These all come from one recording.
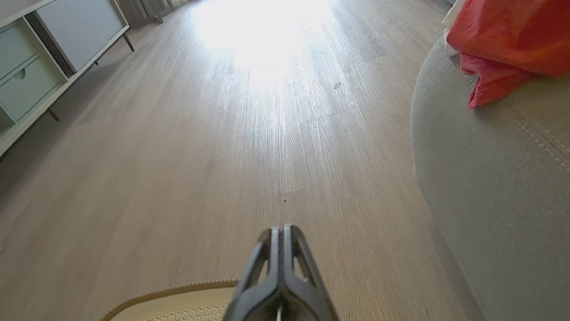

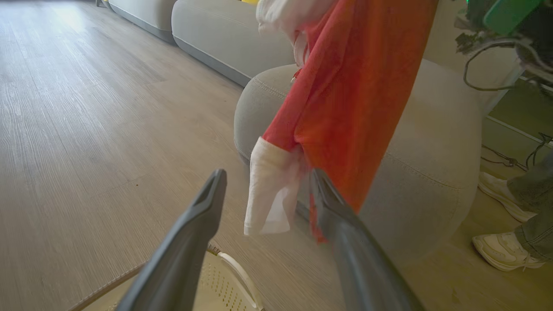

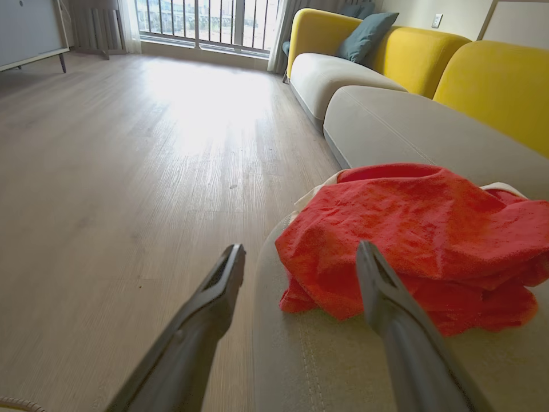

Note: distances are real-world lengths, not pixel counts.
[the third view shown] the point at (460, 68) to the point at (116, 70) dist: 2.467 m.
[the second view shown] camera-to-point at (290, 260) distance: 0.536 m.
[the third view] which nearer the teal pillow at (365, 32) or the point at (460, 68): The point at (460, 68).
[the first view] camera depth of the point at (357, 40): 1.378 m.
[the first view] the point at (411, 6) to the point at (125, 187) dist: 1.334 m.
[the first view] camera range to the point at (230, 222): 0.795 m.
